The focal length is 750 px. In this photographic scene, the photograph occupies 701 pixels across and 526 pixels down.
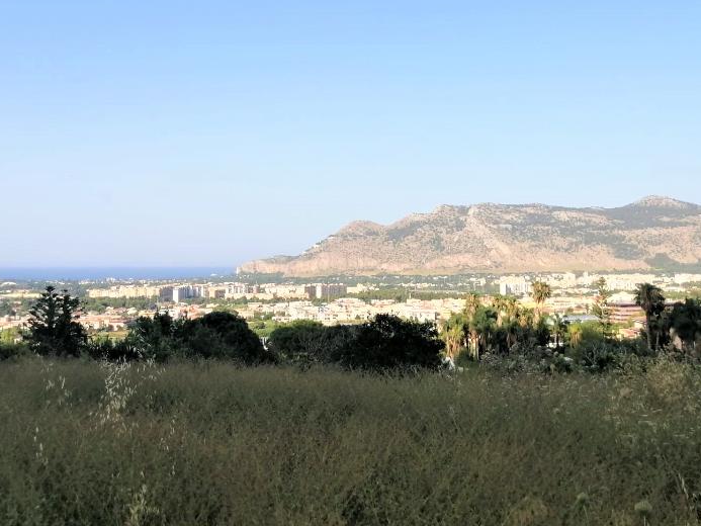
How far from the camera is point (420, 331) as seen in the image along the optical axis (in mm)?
17353

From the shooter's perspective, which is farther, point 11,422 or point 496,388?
point 496,388

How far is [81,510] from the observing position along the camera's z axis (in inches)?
168

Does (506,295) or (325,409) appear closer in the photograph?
(325,409)

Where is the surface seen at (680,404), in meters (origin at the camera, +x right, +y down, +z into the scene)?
(3.10, 1.32, 7.23)

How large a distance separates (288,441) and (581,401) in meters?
3.10

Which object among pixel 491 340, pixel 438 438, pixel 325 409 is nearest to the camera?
pixel 438 438

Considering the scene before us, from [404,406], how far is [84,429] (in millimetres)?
3039

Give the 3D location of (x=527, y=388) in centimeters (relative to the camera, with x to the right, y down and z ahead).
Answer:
(182, 129, 785)

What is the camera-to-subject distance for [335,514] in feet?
13.2

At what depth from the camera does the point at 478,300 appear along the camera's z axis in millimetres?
36345

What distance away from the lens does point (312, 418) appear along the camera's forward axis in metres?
6.68

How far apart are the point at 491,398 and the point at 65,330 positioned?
32.6 feet

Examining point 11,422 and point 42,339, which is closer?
point 11,422

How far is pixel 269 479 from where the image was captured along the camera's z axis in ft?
15.3

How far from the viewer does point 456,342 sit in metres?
28.0

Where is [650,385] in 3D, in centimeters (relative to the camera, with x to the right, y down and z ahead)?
(325, 133, 831)

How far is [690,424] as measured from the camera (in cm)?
636

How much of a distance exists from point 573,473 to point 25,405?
15.3ft

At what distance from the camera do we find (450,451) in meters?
5.26

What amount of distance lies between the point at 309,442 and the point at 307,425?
3.00 feet

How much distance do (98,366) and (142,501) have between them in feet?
22.1

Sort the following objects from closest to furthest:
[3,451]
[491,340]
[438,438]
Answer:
[3,451], [438,438], [491,340]
